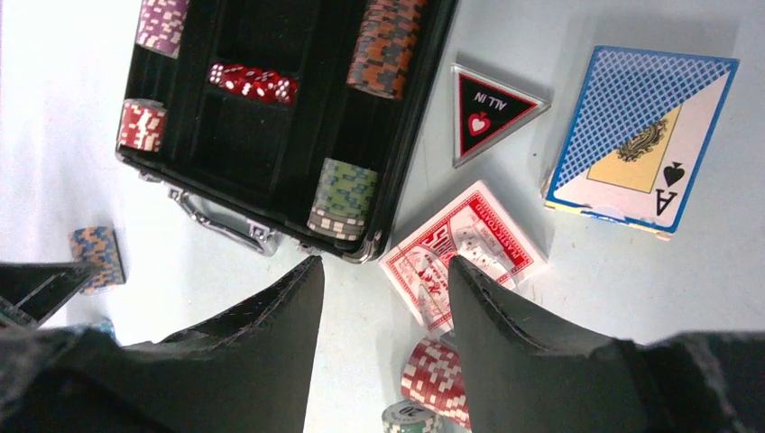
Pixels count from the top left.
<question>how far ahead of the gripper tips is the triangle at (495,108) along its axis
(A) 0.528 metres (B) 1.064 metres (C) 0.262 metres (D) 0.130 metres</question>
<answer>(D)</answer>
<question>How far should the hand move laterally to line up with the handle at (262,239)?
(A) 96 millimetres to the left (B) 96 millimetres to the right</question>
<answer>(A)</answer>
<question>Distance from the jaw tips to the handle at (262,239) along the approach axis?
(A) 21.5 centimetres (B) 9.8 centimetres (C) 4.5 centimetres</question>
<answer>(B)</answer>
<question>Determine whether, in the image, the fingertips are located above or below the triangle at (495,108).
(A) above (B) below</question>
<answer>(B)</answer>
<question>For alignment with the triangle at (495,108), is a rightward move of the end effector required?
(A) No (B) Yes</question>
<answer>(B)</answer>
